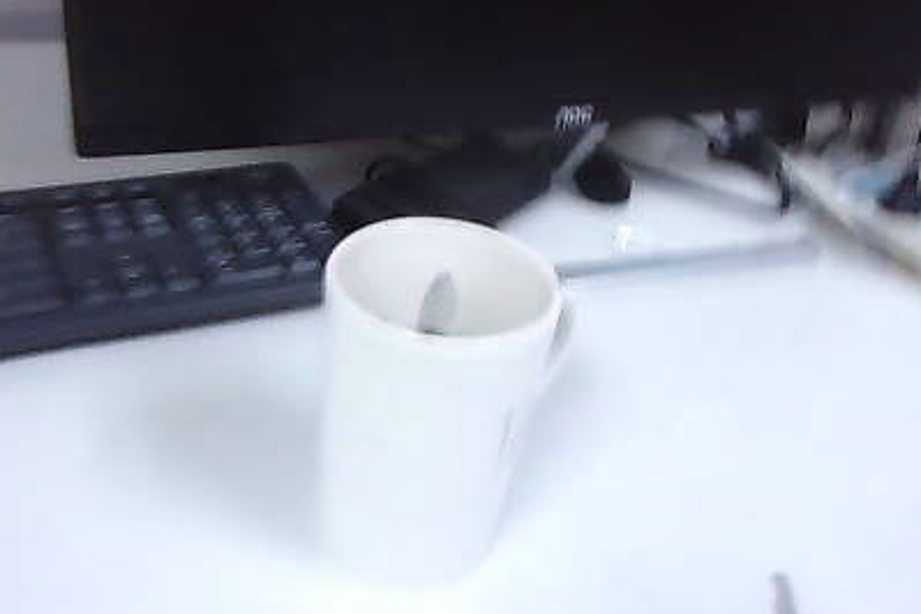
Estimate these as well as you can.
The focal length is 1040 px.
> Should I tell a person facing the camera to turn to their left from the mouse to find the cup?
no
> Which way would a fan aimed from the mouse at the cup push the air, right or left as seen by the camera?
left
> Of the mouse and the cup, is the cup the one that isn't nearer the camera?
no
> If a grayscale depth render shows close things white and distant things black, which would be whiter, the cup or the mouse?
the cup
